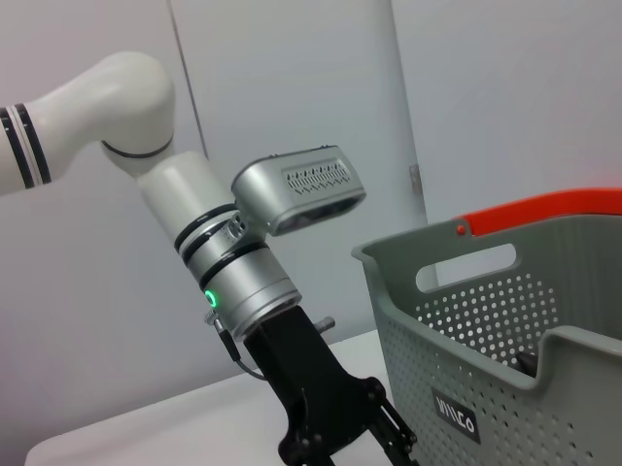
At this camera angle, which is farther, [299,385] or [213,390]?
[213,390]

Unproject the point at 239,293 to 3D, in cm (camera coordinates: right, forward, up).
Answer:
(-5.6, 43.1, -4.3)

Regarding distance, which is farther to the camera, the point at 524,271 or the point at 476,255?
the point at 476,255

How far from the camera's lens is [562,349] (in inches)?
10.52

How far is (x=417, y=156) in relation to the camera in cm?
85.1

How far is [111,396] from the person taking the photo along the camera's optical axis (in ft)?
2.626

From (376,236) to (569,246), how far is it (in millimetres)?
323

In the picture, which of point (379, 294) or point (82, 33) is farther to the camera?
point (82, 33)

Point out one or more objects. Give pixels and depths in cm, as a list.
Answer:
- storage bin (505, 389): 32.3 cm

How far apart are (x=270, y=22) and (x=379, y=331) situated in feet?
1.534

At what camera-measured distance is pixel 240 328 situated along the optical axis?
0.428 metres

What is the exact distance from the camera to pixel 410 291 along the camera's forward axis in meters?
0.566

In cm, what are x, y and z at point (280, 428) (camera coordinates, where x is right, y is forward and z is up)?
(-3.9, 64.4, -21.1)

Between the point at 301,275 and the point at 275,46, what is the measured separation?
31.8 cm

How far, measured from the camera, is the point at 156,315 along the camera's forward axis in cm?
80.1

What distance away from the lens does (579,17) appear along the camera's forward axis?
2.214ft

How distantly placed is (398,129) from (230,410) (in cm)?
44.9

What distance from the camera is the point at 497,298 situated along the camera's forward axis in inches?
23.39
